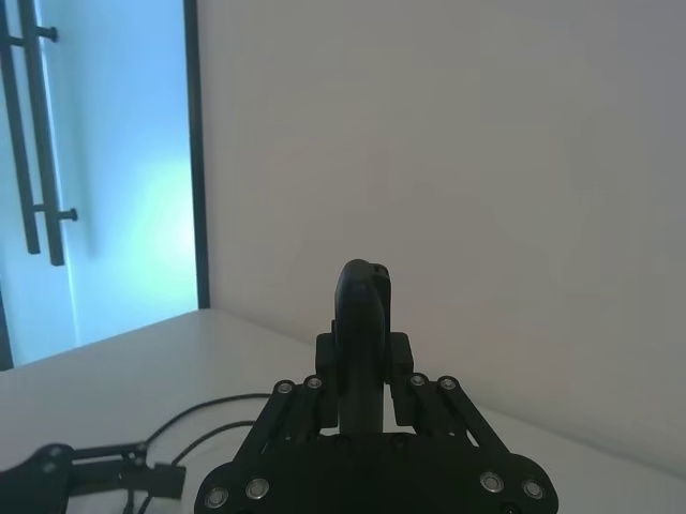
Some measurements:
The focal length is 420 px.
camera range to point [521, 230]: 47.5 cm
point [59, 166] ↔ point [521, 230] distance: 155.6 cm
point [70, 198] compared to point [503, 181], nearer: point [503, 181]
